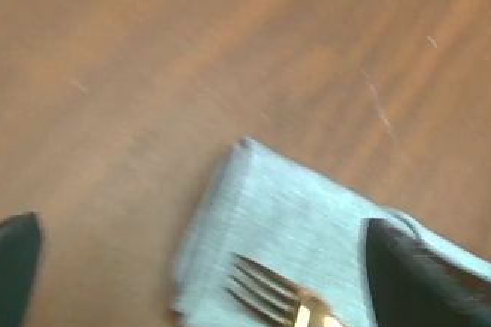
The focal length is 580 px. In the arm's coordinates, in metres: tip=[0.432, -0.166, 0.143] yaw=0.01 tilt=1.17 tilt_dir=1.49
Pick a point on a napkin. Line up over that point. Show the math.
Napkin: pixel (267, 209)
Spot straight below the gripper: (153, 274)
Offset right in the picture ≈ 0.048 m
Offset up in the picture ≈ 0.028 m
Picture right, in the arm's axes = (cos(yaw), sin(yaw)) = (cos(0.01), sin(0.01)) = (1.000, 0.010)
Picture up, in the arm's axes = (-sin(yaw), cos(yaw)) = (-0.010, 1.000)
Move = offset right × picture right + offset up × picture up = 0.048 × (1.000, 0.010) + 0.028 × (-0.010, 1.000) = (0.048, 0.028) m
New position = tip + move = (0.432, -0.166) + (0.048, 0.028) = (0.480, -0.138) m
Distance to move = √(0.048² + 0.028²) = 0.056 m
Already lined up (within 0.02 m)? 0.056 ≥ 0.02, so no
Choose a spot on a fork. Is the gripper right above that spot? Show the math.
Fork: pixel (287, 306)
Spot straight below the gripper: (153, 274)
Offset right in the picture ≈ 0.059 m
Offset up in the picture ≈ -0.014 m
Picture right, in the arm's axes = (cos(yaw), sin(yaw)) = (cos(0.01), sin(0.01)) = (1.000, 0.010)
Picture up, in the arm's axes = (-sin(yaw), cos(yaw)) = (-0.010, 1.000)
Move = offset right × picture right + offset up × picture up = 0.059 × (1.000, 0.010) + (-0.014) × (-0.010, 1.000) = (0.059, -0.013) m
New position = tip + move = (0.432, -0.166) + (0.059, -0.013) = (0.491, -0.179) m
Distance to move = √(0.059² + (-0.013)²) = 0.060 m
Lined up (within 0.02 m)? 0.060 ≥ 0.02, so no
